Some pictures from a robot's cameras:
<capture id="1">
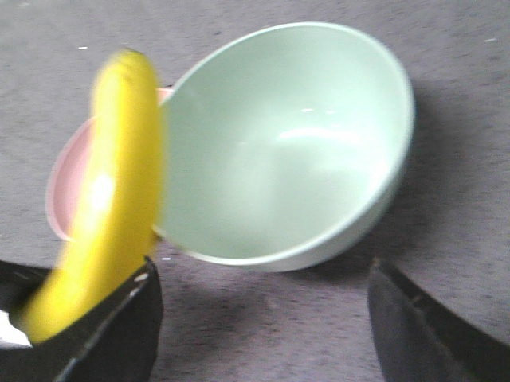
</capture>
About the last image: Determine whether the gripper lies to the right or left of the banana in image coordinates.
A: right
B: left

A

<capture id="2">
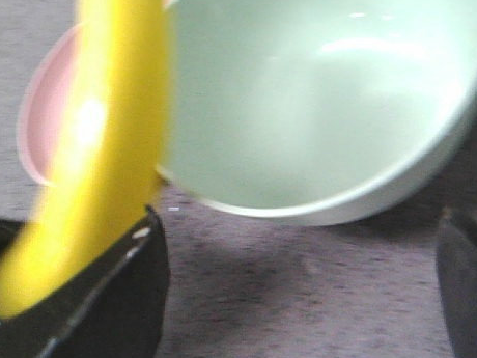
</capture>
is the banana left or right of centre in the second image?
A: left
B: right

A

